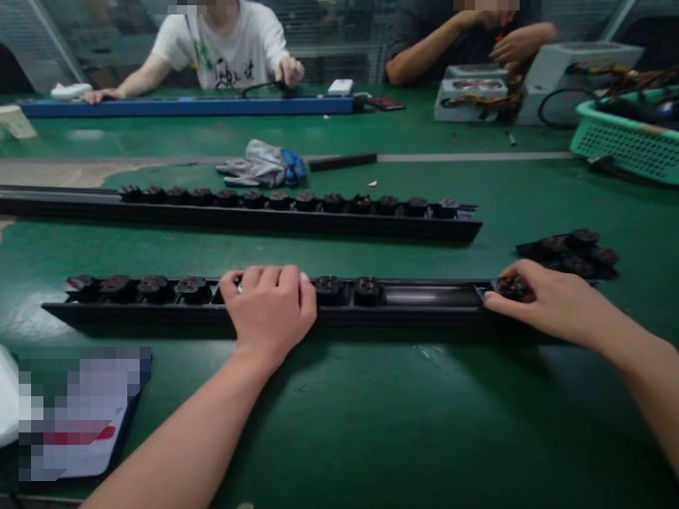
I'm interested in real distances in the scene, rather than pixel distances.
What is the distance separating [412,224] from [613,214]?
33.5 centimetres

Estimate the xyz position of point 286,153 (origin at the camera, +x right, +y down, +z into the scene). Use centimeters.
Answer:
(-11.3, -27.3, 73.9)

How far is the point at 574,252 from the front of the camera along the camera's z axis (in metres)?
0.460

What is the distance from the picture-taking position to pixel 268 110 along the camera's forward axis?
106.3 centimetres

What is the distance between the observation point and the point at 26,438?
0.210m

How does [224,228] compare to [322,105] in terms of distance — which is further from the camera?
[322,105]

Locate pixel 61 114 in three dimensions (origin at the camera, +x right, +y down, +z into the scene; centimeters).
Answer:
(-82.9, -54.6, 102.9)

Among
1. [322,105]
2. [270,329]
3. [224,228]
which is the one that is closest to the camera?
[270,329]

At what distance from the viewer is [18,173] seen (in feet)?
2.438

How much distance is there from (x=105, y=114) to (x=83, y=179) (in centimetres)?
48.3

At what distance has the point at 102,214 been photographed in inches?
22.47

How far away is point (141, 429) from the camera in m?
0.246

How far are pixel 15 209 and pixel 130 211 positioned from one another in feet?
0.757

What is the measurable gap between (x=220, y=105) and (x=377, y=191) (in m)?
0.689

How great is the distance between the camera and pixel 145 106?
103.9cm

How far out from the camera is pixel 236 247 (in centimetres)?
50.2

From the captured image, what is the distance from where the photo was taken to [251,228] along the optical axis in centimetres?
53.3

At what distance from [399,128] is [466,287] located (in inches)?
29.81

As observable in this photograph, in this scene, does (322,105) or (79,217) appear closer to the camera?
(79,217)

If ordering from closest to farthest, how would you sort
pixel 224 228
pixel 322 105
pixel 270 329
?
pixel 270 329 < pixel 224 228 < pixel 322 105

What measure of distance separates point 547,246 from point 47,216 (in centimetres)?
80.6

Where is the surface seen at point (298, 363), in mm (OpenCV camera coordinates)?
(-42, 151, 314)
